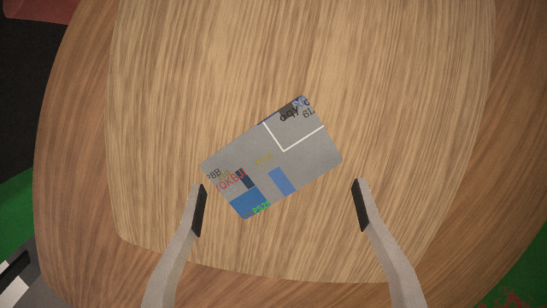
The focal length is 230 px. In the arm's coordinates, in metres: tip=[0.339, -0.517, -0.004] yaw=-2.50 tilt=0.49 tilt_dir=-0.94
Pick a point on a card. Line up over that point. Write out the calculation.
Card: at (272, 158)
Spot straight below the gripper: (278, 174)
Gap right in the image ~ -0.003 m
Gap up in the image ~ 0.011 m
Image right, in the arm's axes = (cos(yaw), sin(yaw)) = (cos(-2.50), sin(-2.50)) = (-0.801, -0.598)
Image up, in the arm's axes = (-sin(yaw), cos(yaw)) = (0.598, -0.801)
Move = gap right * image right + gap up * image up = -0.003 * (-0.801, -0.598) + 0.011 * (0.598, -0.801) = (0.009, -0.007) m
New position = tip + move = (0.339, -0.517) + (0.009, -0.007) = (0.348, -0.524) m
Distance to move = sqrt(0.009**2 + (-0.007)**2) = 0.011 m
Lined up already (within 0.02 m)? 0.011 < 0.02, so yes
